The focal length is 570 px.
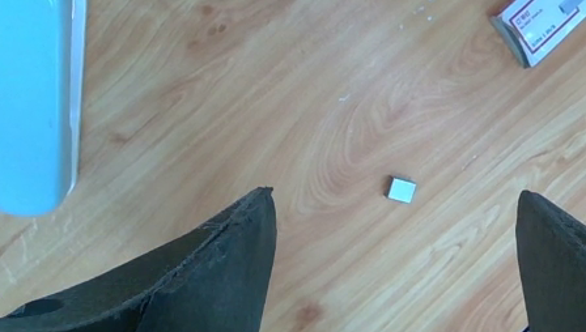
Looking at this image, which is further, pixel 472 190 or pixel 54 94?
pixel 472 190

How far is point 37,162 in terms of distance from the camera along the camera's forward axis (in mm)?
260

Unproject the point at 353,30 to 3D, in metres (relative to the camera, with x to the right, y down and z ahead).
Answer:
(0.034, -0.075, 0.311)

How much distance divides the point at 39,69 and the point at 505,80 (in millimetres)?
245

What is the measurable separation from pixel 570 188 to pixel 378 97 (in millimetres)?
148

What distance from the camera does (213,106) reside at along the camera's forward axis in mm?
307

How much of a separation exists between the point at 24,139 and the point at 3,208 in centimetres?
3.3

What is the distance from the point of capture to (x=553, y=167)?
0.345 metres

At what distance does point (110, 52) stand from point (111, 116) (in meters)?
0.032

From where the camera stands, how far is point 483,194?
34.0 cm

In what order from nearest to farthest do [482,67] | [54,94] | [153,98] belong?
[54,94]
[153,98]
[482,67]

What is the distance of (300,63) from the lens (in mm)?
310

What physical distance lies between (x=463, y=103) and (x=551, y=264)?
9.11 inches

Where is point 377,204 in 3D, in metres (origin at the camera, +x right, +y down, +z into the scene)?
(0.050, 0.022, 0.330)

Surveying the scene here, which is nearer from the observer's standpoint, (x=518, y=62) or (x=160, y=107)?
(x=160, y=107)

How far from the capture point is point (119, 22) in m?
0.294

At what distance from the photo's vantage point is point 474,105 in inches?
12.97

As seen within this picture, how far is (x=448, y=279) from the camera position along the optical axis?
346 mm

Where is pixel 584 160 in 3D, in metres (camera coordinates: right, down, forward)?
(0.192, -0.003, 0.348)

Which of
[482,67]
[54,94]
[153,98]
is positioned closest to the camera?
[54,94]

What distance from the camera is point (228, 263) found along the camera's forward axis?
111mm

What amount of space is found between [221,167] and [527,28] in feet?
0.636
